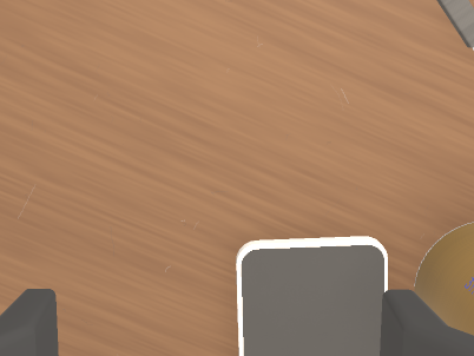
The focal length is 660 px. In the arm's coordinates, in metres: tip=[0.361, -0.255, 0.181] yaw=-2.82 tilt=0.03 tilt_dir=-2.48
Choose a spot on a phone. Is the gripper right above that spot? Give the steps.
Phone: pixel (310, 327)
Going straight down, the gripper lands at: (209, 164)
Gap right in the picture ≈ 0.047 m
Gap up in the picture ≈ -0.076 m
Picture right, in the arm's axes = (cos(yaw), sin(yaw)) = (cos(-2.82), sin(-2.82)) = (-0.949, -0.316)
Picture up, in the arm's axes = (-sin(yaw), cos(yaw)) = (0.316, -0.949)
Move = gap right × picture right + gap up × picture up = 0.047 × (-0.949, -0.316) + (-0.076) × (0.316, -0.949) = (-0.069, 0.057) m
New position = tip + move = (0.361, -0.255) + (-0.069, 0.057) = (0.292, -0.198) m
Distance to move = √((-0.069)² + 0.057²) = 0.089 m
Lined up (within 0.02 m)? 0.089 ≥ 0.02, so no
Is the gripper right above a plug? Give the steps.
Plug: pixel (459, 10)
Going straight down, the gripper lands at: (209, 164)
Gap right in the picture ≈ 0.108 m
Gap up in the picture ≈ 0.069 m
Picture right, in the arm's axes = (cos(yaw), sin(yaw)) = (cos(-2.82), sin(-2.82)) = (-0.949, -0.316)
Picture up, in the arm's axes = (-sin(yaw), cos(yaw)) = (0.316, -0.949)
Move = gap right × picture right + gap up × picture up = 0.108 × (-0.949, -0.316) + 0.069 × (0.316, -0.949) = (-0.081, -0.100) m
New position = tip + move = (0.361, -0.255) + (-0.081, -0.100) = (0.280, -0.355) m
Distance to move = √((-0.081)² + (-0.100)²) = 0.129 m
Lined up (within 0.02 m)? 0.129 ≥ 0.02, so no
